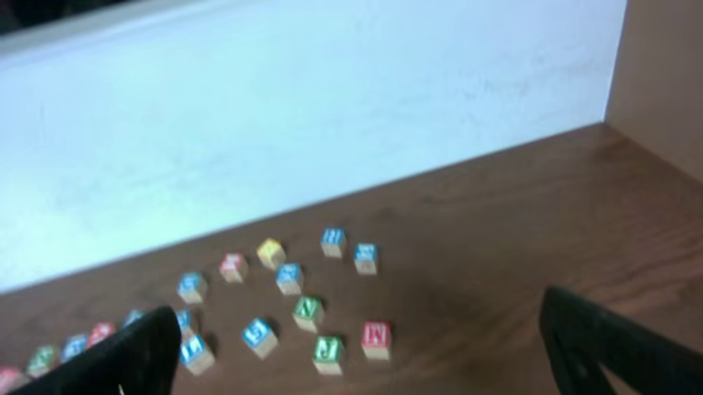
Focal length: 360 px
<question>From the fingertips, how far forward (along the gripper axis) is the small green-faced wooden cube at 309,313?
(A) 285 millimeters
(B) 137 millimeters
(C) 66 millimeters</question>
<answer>(A)</answer>
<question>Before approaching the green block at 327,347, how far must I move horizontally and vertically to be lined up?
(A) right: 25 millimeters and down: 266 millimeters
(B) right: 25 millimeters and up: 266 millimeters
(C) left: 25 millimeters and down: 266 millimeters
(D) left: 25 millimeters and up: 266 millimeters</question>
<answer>(C)</answer>
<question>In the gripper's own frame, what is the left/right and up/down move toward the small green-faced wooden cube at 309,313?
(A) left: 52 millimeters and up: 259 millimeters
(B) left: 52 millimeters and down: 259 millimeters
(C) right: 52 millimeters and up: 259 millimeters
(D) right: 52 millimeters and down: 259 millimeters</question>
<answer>(B)</answer>
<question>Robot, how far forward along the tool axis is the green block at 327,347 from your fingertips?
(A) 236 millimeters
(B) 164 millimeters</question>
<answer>(A)</answer>
